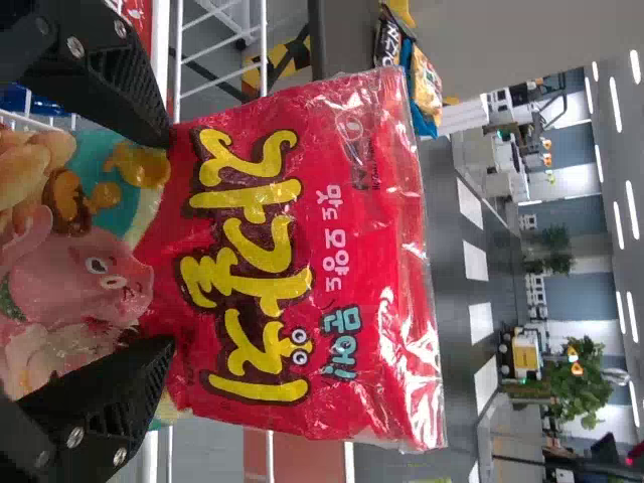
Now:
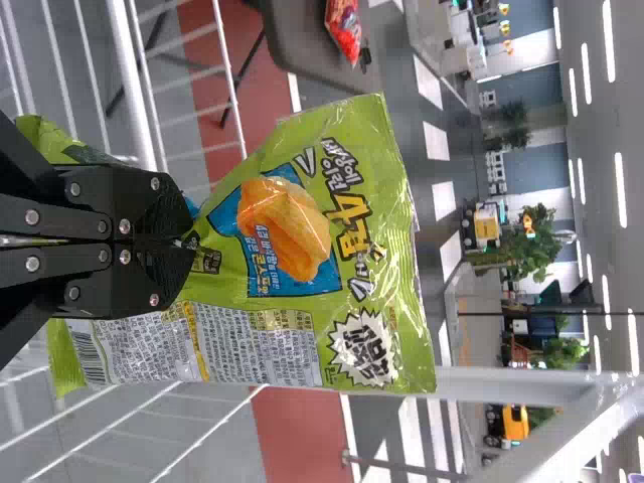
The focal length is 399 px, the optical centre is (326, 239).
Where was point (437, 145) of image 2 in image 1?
[476, 265]
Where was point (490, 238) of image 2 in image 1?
[530, 369]
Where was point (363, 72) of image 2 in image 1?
hidden
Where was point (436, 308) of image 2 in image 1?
[467, 444]
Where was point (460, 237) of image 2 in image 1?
[496, 364]
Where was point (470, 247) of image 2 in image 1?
[507, 375]
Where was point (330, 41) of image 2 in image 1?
hidden
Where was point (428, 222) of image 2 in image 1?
[463, 344]
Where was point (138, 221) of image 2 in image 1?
moved
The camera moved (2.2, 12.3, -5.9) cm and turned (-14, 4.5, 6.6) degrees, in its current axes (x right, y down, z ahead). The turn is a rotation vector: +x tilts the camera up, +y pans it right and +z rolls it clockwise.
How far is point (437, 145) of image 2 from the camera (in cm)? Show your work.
In image 1: (476, 265)
Lens distortion: small
Without the rotation = (476, 265) rotated by (14, -4.5, -6.6) degrees = (440, 152)
Disparity in y = 152 − 145 = 7 px, too small to triangulate
Estimated depth ≈ 616.5 cm
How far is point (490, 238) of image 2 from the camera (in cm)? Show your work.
In image 1: (530, 369)
Lens distortion: small
Without the rotation = (530, 369) rotated by (14, -4.5, -6.6) degrees = (492, 244)
Disparity in y = 244 − 238 = 6 px, too small to triangulate
Estimated depth ≈ 728.4 cm
